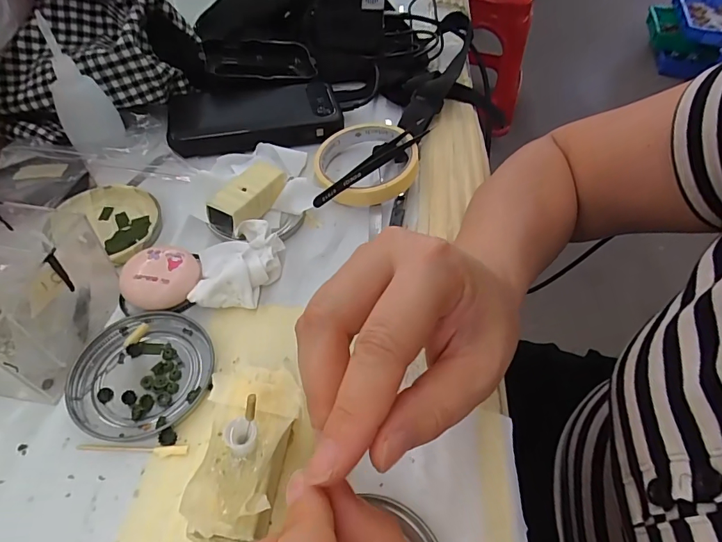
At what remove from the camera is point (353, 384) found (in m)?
0.136

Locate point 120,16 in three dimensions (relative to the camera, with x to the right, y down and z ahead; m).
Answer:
(-0.220, -0.232, 0.395)

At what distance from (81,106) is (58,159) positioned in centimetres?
5.0

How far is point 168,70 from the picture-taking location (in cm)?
38.7

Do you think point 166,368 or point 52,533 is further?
point 166,368

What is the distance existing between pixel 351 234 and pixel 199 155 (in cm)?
16.2

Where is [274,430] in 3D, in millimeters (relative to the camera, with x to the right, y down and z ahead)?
(-42, 78, 212)

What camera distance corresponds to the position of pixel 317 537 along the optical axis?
112 mm

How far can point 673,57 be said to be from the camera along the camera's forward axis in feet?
7.233

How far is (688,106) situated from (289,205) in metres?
0.268

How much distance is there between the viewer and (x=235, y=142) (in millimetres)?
389

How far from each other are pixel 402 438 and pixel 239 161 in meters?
0.308

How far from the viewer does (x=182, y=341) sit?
0.908ft

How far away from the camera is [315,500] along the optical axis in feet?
0.408

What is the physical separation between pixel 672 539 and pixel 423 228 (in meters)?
0.236

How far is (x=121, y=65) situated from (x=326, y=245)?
0.231 m

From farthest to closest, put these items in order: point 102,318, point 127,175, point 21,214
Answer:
point 127,175, point 21,214, point 102,318

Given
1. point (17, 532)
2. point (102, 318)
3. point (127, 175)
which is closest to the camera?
point (17, 532)

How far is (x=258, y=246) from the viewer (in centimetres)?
30.7

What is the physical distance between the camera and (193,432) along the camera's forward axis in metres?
0.242

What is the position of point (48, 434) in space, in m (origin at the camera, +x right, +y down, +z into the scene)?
(-0.172, 0.090, 0.238)

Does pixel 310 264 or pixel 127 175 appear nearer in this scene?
pixel 310 264

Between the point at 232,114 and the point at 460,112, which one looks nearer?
the point at 232,114
